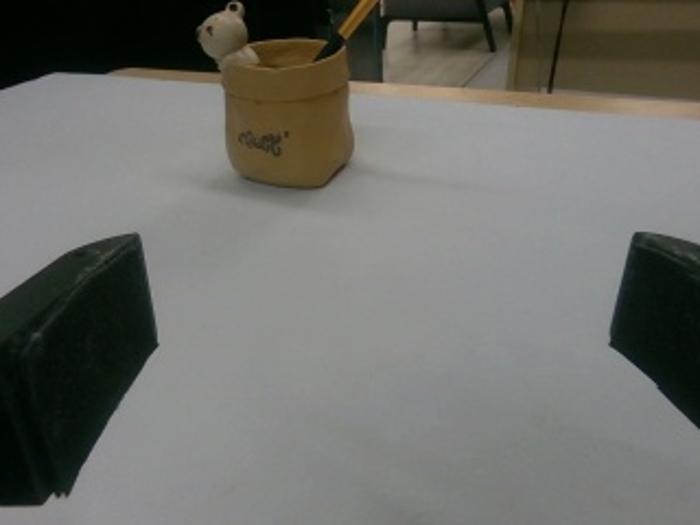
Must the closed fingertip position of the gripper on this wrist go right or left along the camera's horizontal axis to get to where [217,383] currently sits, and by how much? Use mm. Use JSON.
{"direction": "left", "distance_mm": 60}

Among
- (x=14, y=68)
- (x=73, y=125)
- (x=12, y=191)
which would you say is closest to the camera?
(x=12, y=191)

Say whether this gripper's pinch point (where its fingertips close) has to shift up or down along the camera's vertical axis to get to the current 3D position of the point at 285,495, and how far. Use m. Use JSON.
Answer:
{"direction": "down", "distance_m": 0.063}

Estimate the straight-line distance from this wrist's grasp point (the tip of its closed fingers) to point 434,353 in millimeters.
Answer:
82

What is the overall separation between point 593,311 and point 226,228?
0.196m

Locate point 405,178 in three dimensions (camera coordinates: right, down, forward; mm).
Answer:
(36, -55, 310)

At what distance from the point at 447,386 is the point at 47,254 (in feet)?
0.779

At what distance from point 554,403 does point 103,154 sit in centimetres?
38.4

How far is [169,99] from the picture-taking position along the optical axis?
496 millimetres

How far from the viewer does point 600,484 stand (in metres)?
0.138

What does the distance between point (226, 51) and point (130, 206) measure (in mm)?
119

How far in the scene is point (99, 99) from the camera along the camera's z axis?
0.524 meters

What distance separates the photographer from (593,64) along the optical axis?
1.357 metres

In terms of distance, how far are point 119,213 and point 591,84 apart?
4.817 ft

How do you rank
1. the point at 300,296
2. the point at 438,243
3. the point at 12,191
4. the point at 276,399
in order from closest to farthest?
the point at 276,399, the point at 300,296, the point at 438,243, the point at 12,191

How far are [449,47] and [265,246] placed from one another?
3476mm

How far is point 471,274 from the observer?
0.732 feet

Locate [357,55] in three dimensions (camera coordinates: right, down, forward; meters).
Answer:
(0.030, -0.822, 1.885)

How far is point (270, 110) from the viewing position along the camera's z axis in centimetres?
27.8

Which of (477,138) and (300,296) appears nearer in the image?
(300,296)

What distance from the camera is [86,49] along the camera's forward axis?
1325 mm

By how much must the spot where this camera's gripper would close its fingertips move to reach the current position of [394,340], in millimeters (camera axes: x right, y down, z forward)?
(10, 23, 82)

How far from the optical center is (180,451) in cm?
16.1

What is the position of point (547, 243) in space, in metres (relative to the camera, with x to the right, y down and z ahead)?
(0.099, -0.009, 0.237)

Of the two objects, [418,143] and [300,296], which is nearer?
[300,296]

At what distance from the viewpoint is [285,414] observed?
0.169 metres

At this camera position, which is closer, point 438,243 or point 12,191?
point 438,243
